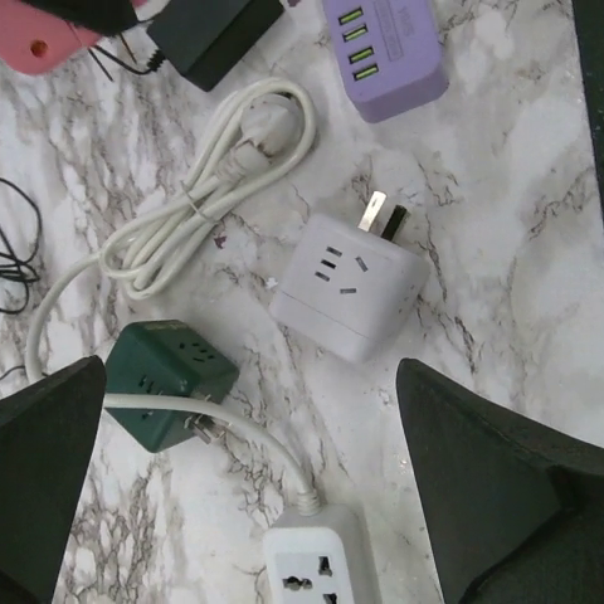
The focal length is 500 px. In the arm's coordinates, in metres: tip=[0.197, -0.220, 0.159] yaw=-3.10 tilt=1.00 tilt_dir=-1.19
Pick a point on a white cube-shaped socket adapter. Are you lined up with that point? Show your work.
White cube-shaped socket adapter: pixel (350, 286)
Going straight down, the gripper lands at: (346, 355)
Error right in the picture ~ 0.002 m
Error up in the picture ~ 0.032 m
Picture right, in the arm's axes = (cos(yaw), sin(yaw)) = (cos(-3.10), sin(-3.10)) = (-0.999, -0.042)
Picture up, in the arm's axes = (-sin(yaw), cos(yaw)) = (0.042, -0.999)
Move = error right * picture right + error up * picture up = 0.002 * (-0.999, -0.042) + 0.032 * (0.042, -0.999) = (-0.001, -0.032) m
Goal = tip + move = (0.197, -0.220) + (-0.001, -0.032) = (0.196, -0.252) m
Distance to move = sqrt((-0.001)**2 + (-0.032)**2) = 0.032 m
Lined up (within 0.02 m)? 0.032 >= 0.02, so no
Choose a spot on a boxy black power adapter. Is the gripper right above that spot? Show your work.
Boxy black power adapter: pixel (201, 37)
Going straight down, the gripper lands at: (346, 355)
Error right in the picture ~ -0.092 m
Error up in the picture ~ 0.185 m
Picture right, in the arm's axes = (cos(yaw), sin(yaw)) = (cos(-3.10), sin(-3.10)) = (-0.999, -0.042)
Picture up, in the arm's axes = (-sin(yaw), cos(yaw)) = (0.042, -0.999)
Move = error right * picture right + error up * picture up = -0.092 * (-0.999, -0.042) + 0.185 * (0.042, -0.999) = (0.100, -0.181) m
Goal = tip + move = (0.197, -0.220) + (0.100, -0.181) = (0.297, -0.401) m
Distance to move = sqrt(0.100**2 + (-0.181)**2) = 0.207 m
Lined up (within 0.02 m)? 0.207 >= 0.02, so no
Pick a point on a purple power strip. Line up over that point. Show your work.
Purple power strip: pixel (386, 47)
Going straight down, the gripper lands at: (346, 355)
Error right in the picture ~ 0.016 m
Error up in the picture ~ 0.152 m
Picture right, in the arm's axes = (cos(yaw), sin(yaw)) = (cos(-3.10), sin(-3.10)) = (-0.999, -0.042)
Picture up, in the arm's axes = (-sin(yaw), cos(yaw)) = (0.042, -0.999)
Move = error right * picture right + error up * picture up = 0.016 * (-0.999, -0.042) + 0.152 * (0.042, -0.999) = (-0.010, -0.153) m
Goal = tip + move = (0.197, -0.220) + (-0.010, -0.153) = (0.187, -0.373) m
Distance to move = sqrt((-0.010)**2 + (-0.153)**2) = 0.153 m
Lined up to begin with (within 0.02 m)? 0.153 >= 0.02, so no
